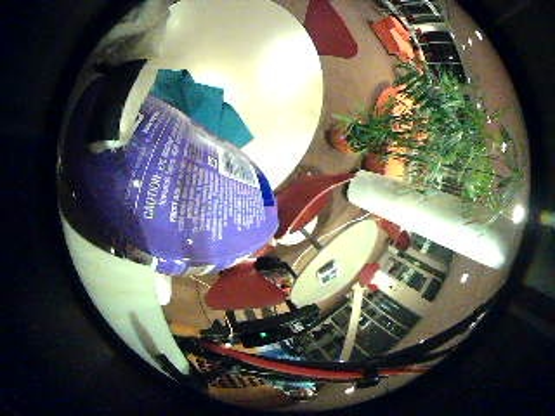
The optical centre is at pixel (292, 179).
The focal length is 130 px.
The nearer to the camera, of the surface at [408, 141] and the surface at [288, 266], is the surface at [408, 141].
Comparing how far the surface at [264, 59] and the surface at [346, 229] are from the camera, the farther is the surface at [346, 229].
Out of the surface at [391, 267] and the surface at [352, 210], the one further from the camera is the surface at [391, 267].
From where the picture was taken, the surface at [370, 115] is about 1.81 meters away.
